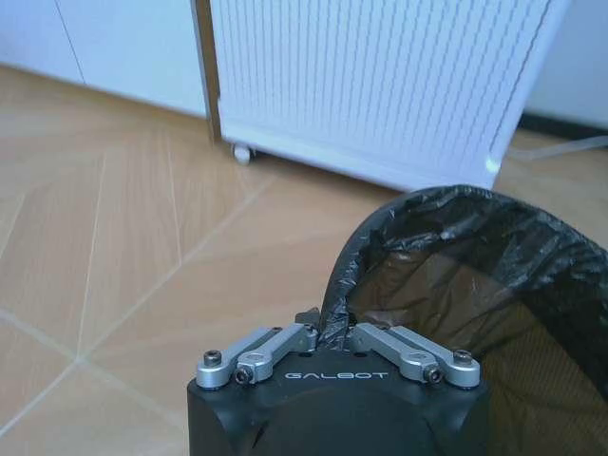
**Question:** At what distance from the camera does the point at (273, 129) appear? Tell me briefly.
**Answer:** That's 74.7 centimetres.

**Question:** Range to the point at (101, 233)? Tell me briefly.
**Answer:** It's 66.5 centimetres away.

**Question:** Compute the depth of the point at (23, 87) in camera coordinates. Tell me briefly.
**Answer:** Around 115.9 centimetres.

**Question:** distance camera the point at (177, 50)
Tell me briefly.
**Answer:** It's roughly 77.3 centimetres from the lens.

